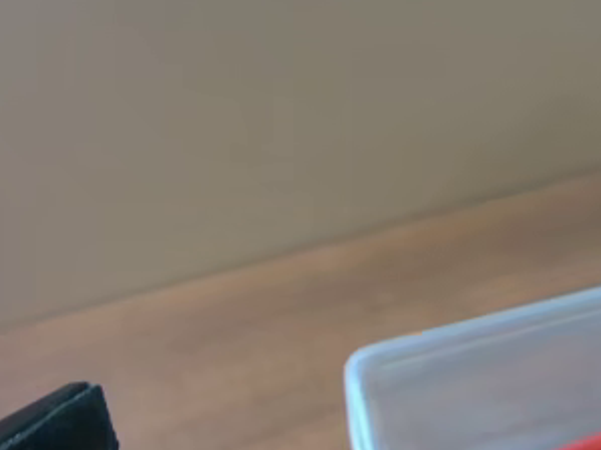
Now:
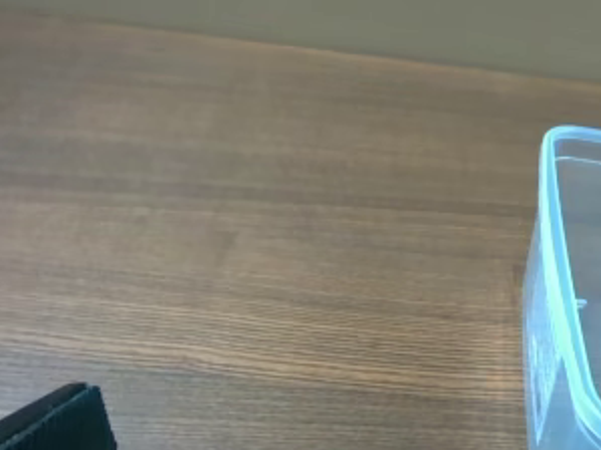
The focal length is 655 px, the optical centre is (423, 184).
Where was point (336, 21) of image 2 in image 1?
[162, 262]
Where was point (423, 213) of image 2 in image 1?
[288, 433]
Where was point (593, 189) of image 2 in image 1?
[408, 385]
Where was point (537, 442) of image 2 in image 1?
out of view
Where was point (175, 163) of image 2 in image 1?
out of view
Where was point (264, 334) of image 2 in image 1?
out of view
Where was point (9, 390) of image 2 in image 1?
out of view
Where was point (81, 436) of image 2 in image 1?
on the gripper
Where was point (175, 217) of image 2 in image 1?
out of view
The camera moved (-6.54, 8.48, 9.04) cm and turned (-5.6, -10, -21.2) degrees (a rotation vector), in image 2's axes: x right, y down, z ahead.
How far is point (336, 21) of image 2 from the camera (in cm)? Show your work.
Same point in image 1: (162, 262)
Lens distortion: small
Corrected for the turn = (162, 262) rotated by (5.6, 10, 21.2) degrees = (286, 123)
Disparity in y = 123 - 21 = 102 px
Pixels from centre = 123 - 184 = -61 px
Depth = (focal length * move down - pixels from centre * move ahead) / disparity = (655 * 8.48 - (-61) * 9.04) / 102 = (5554.4 - (-551.44)) / 102 = 6105.84 / 102 = 59.9 cm
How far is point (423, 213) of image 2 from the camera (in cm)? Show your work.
Same point in image 1: (288, 433)
Lens distortion: small
Corrected for the turn = (288, 433) rotated by (5.6, 10, 21.2) degrees = (339, 316)
Disparity in y = 316 - 213 = 103 px
Pixels from centre = 316 - 184 = 132 px
Depth = (focal length * move down - pixels from centre * move ahead) / disparity = (655 * 8.48 - 132 * 9.04) / 103 = (5554.4 - 1193.28) / 103 = 4361.12 / 103 = 42.3 cm
